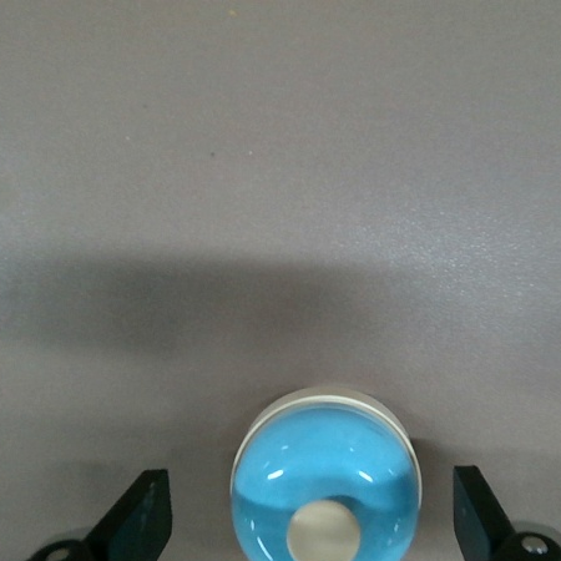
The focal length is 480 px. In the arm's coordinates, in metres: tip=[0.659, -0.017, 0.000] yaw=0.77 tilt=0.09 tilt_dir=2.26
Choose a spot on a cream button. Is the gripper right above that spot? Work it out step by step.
Cream button: pixel (326, 508)
Where the gripper would land: (311, 476)
Offset right in the picture ≈ 0.006 m
Offset up in the picture ≈ 0.004 m
Picture right, in the arm's axes = (cos(yaw), sin(yaw)) = (cos(0.77), sin(0.77)) = (0.718, 0.696)
Picture up, in the arm's axes = (-sin(yaw), cos(yaw)) = (-0.696, 0.718)
Move = offset right × picture right + offset up × picture up = 0.006 × (0.718, 0.696) + 0.004 × (-0.696, 0.718) = (0.002, 0.007) m
Goal = tip + move = (0.659, -0.017) + (0.002, 0.007) = (0.661, -0.010) m
Length of the move = √(0.002² + 0.007²) = 0.007 m
Lined up (within 0.02 m)? 0.007 < 0.02, so yes
